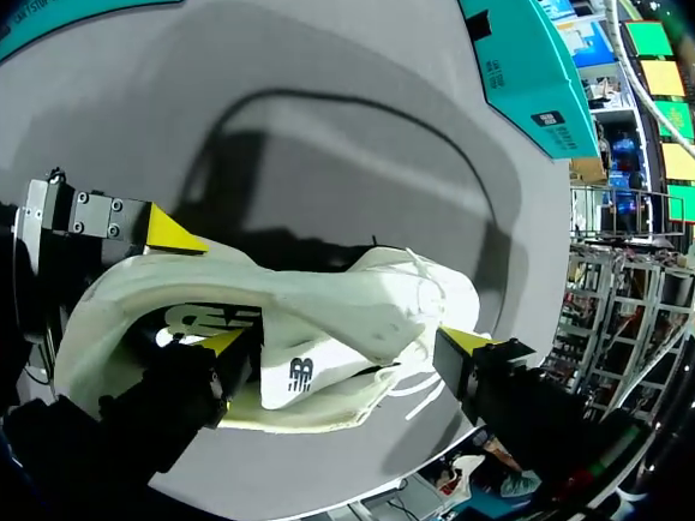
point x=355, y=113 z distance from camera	19.0 centimetres
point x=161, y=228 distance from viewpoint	9.9 centimetres
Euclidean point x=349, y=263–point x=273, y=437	18.5 centimetres
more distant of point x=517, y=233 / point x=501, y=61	Point x=517, y=233
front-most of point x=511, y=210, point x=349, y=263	Point x=349, y=263
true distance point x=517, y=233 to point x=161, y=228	45.2 centimetres
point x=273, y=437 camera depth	19.4 centimetres
